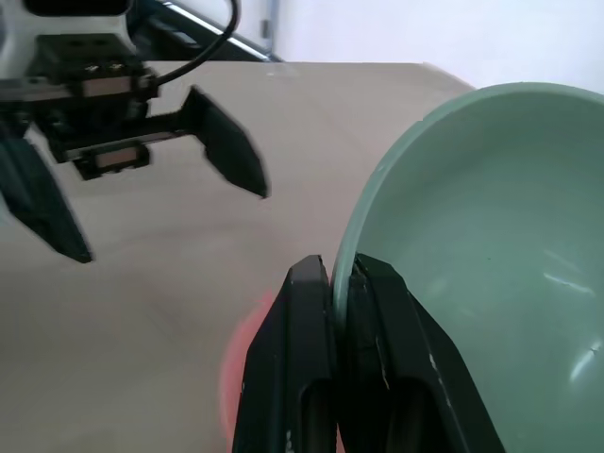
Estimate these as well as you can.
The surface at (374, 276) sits 0.07 m from the camera.
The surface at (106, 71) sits 0.17 m from the camera.
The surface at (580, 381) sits 0.12 m from the camera.
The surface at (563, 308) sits 0.12 m from the camera.
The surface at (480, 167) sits 0.11 m from the camera.
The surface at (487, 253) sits 0.12 m from the camera.
